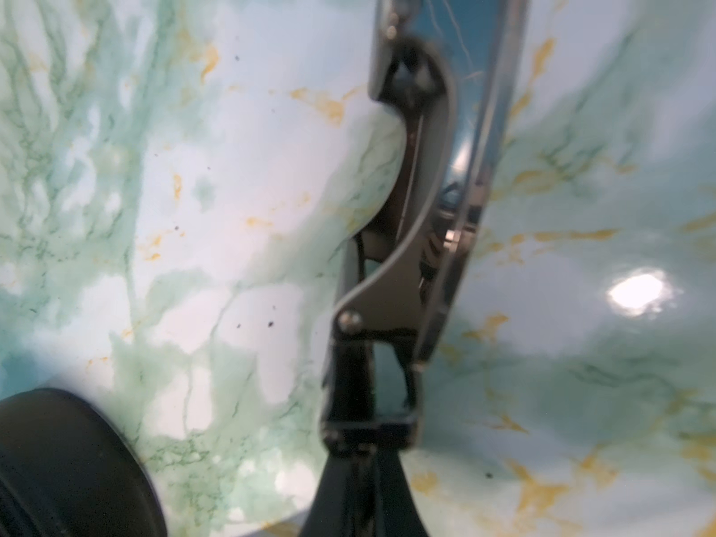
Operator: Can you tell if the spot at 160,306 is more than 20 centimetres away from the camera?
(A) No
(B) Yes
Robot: (A) No
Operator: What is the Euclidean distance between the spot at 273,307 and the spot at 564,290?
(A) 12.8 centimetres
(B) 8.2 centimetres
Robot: (B) 8.2 centimetres
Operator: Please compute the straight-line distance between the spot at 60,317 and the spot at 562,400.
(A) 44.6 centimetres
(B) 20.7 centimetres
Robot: (B) 20.7 centimetres
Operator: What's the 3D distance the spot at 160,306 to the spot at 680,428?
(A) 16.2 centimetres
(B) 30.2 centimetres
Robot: (A) 16.2 centimetres
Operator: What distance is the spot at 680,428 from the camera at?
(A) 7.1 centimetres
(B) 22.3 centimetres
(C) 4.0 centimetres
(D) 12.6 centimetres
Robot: (A) 7.1 centimetres
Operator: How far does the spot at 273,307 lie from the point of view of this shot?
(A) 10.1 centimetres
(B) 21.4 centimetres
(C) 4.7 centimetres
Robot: (A) 10.1 centimetres
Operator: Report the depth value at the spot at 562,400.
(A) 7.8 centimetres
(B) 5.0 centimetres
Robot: (A) 7.8 centimetres
